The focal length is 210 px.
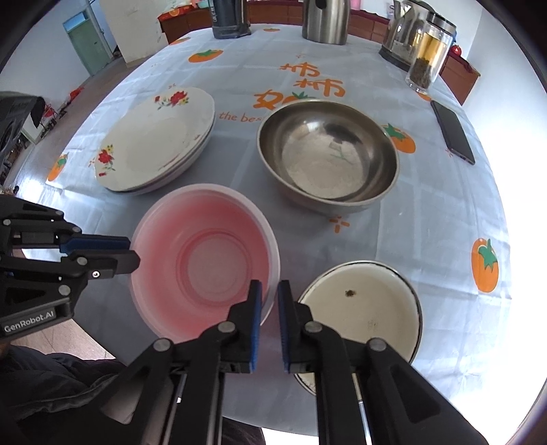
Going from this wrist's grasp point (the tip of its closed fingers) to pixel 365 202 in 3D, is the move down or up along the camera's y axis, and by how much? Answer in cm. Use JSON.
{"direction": "up", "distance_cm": 5.9}

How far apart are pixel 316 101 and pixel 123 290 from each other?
29.0 cm

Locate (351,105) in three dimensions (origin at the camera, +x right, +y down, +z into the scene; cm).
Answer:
(13.0, -19.9, 26.1)

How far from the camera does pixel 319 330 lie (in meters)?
0.077

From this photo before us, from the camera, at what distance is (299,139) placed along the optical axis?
196 millimetres

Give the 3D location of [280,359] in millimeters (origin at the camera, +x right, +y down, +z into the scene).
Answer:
(11, 108, 158)

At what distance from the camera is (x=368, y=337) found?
0.522 feet

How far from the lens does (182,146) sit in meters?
0.221

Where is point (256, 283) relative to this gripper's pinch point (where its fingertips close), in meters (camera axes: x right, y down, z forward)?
(-0.007, -0.009, -0.013)

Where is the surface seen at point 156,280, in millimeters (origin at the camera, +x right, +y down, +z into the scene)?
(-92, 39, 154)

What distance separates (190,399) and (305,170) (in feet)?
0.665

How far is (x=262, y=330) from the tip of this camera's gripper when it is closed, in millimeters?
60

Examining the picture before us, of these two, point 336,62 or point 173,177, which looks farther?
point 336,62

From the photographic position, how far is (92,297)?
7.15 inches

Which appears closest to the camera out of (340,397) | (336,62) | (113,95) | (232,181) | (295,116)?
(340,397)

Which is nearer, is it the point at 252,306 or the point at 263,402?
the point at 252,306

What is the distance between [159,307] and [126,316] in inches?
3.11

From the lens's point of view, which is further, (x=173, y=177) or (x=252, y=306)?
(x=173, y=177)

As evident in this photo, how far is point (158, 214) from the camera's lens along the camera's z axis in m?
0.146

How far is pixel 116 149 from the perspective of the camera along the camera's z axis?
220 mm

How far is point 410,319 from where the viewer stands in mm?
125

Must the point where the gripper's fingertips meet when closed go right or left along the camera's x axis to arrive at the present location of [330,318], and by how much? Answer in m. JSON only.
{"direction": "right", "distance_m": 0.054}

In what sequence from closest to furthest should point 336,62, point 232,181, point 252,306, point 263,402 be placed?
point 252,306 < point 263,402 < point 232,181 < point 336,62

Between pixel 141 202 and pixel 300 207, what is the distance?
18.6 cm

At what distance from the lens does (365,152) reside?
17.6cm

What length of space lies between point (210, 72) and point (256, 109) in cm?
19.0

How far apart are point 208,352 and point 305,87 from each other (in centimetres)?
36.5
